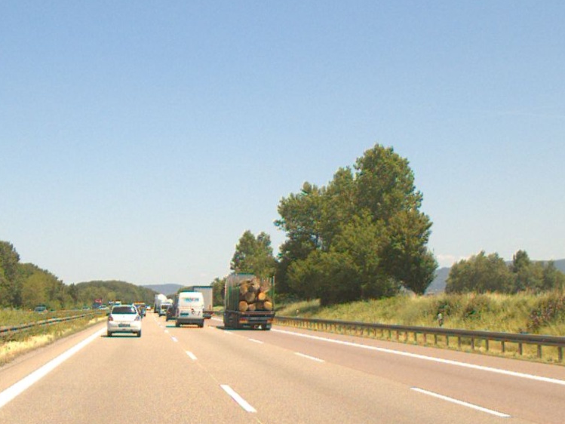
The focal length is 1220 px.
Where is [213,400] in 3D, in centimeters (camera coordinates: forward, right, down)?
(1957, -112, 290)

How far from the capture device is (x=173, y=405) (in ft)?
60.8

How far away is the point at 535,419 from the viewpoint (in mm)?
17518

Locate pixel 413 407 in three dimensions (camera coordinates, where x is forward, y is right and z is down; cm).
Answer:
(1916, 203, 290)

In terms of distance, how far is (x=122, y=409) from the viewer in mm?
17607

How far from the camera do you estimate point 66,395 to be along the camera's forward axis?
20017mm

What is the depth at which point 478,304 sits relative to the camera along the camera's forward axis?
60477 millimetres

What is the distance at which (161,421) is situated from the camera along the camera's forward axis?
16.0 meters

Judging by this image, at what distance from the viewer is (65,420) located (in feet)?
52.1

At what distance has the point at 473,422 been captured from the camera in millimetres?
16795

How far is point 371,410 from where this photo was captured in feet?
60.2
